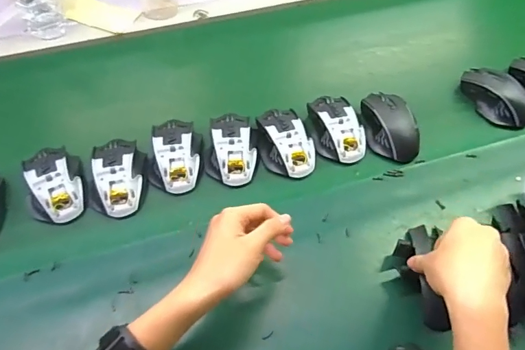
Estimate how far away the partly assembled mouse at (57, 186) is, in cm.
54.6
